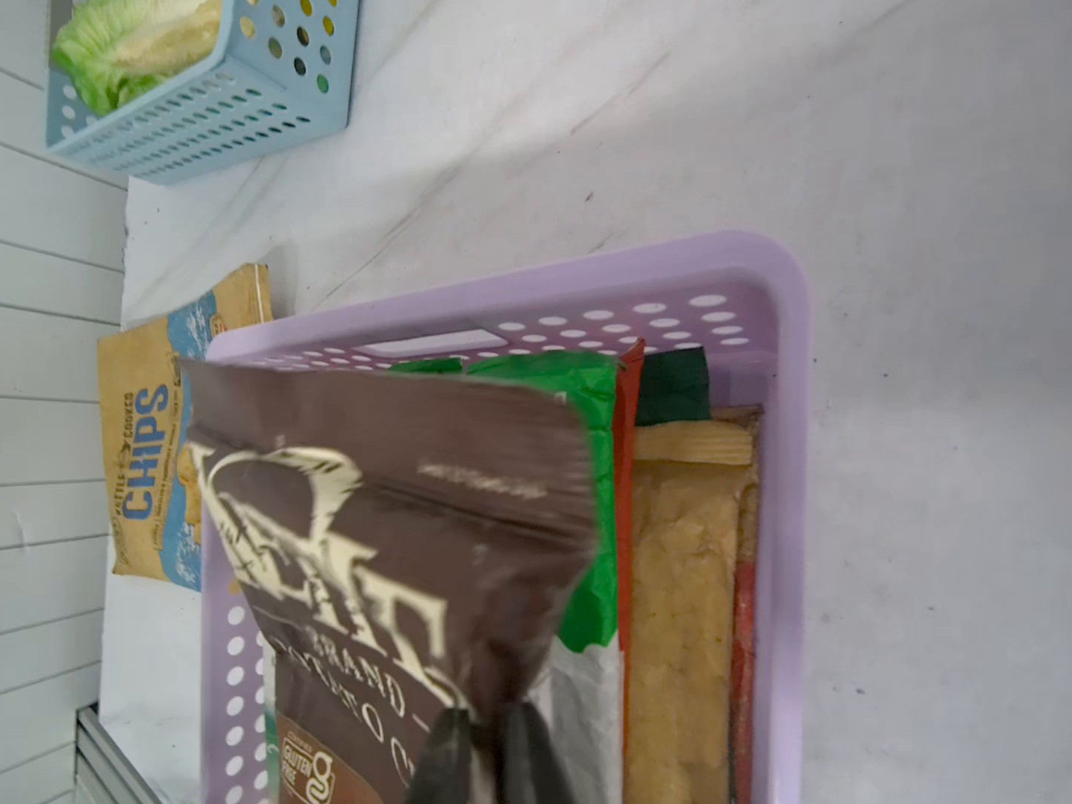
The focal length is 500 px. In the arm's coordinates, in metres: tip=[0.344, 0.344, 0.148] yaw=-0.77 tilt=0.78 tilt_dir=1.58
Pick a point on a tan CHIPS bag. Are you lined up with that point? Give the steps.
Tan CHIPS bag: at (145, 463)
Where the gripper would land if it went straight down: (624, 635)
Error right in the image ≈ -0.425 m
Error up in the image ≈ 0.053 m
Image right, in the arm's axes = (cos(yaw), sin(yaw)) = (cos(-0.77), sin(-0.77)) = (0.718, -0.696)
Image up, in the arm's axes = (-sin(yaw), cos(yaw)) = (0.696, 0.718)
Move = error right × image right + error up × image up = -0.425 × (0.718, -0.696) + 0.053 × (0.696, 0.718) = (-0.268, 0.334) m
Goal = tip + move = (0.344, 0.344) + (-0.268, 0.334) = (0.076, 0.678) m
Distance to move = √((-0.268)² + 0.334²) = 0.428 m
Lined up (within 0.02 m)? 0.428 ≥ 0.02, so no
